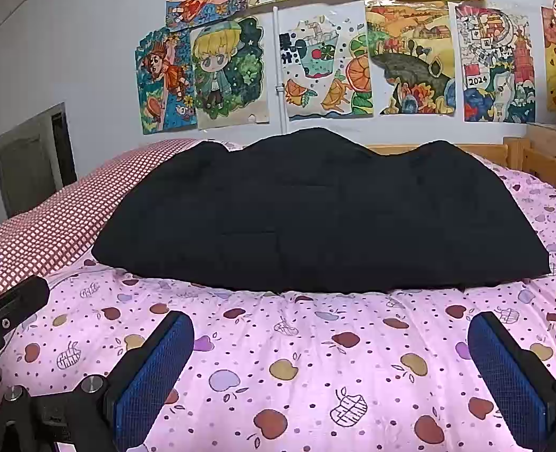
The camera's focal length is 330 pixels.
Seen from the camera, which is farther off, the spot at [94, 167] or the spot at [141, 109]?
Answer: the spot at [94, 167]
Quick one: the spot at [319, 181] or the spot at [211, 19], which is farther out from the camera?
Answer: the spot at [211, 19]
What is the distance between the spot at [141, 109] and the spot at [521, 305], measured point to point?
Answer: about 49.3 inches
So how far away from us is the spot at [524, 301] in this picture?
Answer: about 8.9 inches
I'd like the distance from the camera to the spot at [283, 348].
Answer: about 8.5 inches
